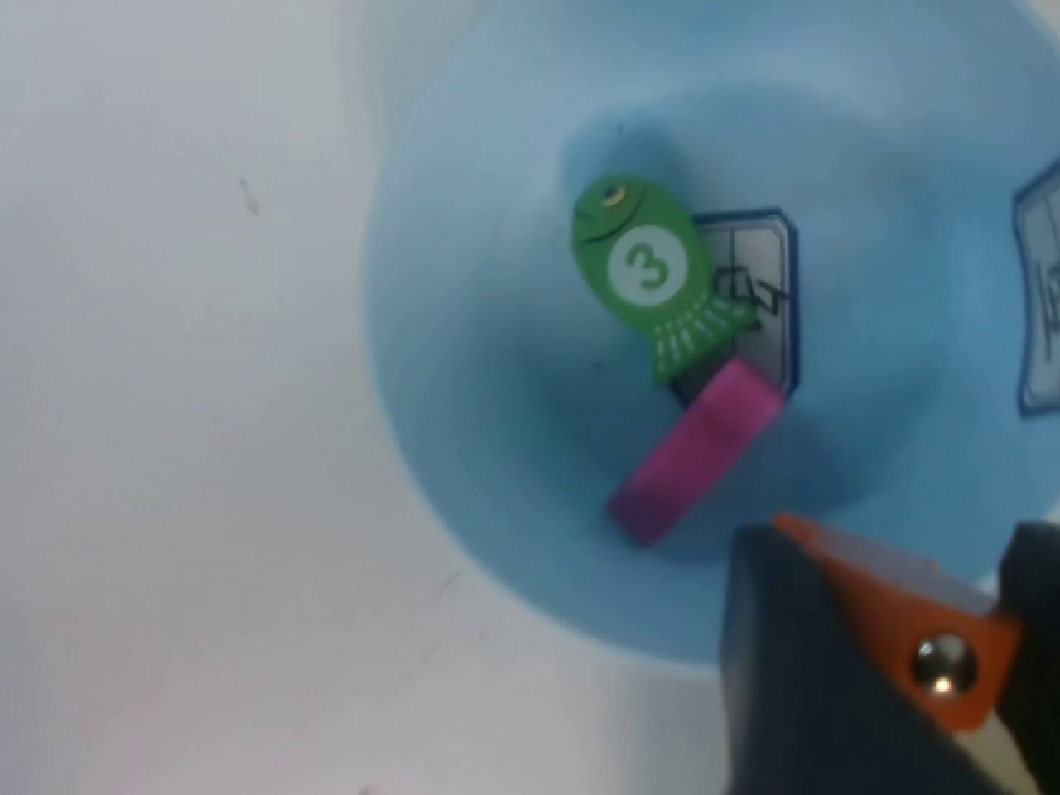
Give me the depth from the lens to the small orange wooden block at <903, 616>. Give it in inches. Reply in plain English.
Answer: The small orange wooden block at <903, 616> sits 4.1in from the camera.
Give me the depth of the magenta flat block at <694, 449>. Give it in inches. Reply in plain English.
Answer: The magenta flat block at <694, 449> sits 7.5in from the camera.
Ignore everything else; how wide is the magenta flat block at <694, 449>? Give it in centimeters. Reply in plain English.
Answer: To grasp the magenta flat block at <694, 449>, the gripper must open about 1.3cm.
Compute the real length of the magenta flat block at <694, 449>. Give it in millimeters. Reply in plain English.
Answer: End to end, the magenta flat block at <694, 449> spans about 40mm.
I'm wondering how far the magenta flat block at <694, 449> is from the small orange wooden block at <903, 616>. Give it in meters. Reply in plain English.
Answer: The small orange wooden block at <903, 616> and the magenta flat block at <694, 449> sit about 0.087m from each other.
